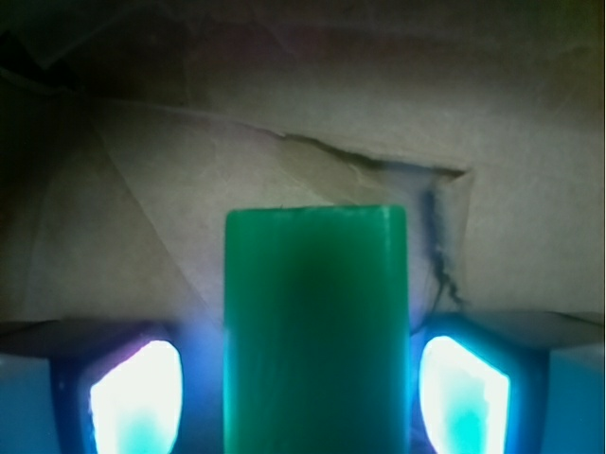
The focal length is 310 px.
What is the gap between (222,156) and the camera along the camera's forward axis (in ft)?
0.25

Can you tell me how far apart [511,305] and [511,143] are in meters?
0.04

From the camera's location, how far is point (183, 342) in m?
0.07

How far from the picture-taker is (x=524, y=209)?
0.07 meters

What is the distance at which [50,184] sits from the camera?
78 millimetres

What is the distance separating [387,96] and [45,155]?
88mm

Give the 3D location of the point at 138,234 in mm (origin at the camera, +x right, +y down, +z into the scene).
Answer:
(-37, 1, 77)

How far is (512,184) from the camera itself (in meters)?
0.07

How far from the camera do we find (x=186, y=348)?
0.07 m

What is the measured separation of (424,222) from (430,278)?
0.01 meters

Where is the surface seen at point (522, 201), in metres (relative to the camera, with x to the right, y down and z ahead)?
(0.053, -0.007, 0.067)

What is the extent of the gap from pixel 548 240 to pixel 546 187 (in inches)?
0.47

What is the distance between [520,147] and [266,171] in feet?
0.19

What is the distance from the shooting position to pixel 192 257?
0.08 m

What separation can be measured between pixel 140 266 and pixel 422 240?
68mm

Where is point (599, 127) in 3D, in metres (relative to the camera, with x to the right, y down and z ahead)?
(0.071, -0.024, 0.062)

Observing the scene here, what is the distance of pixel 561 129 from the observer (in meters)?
0.07

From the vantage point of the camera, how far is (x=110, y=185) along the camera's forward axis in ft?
0.26
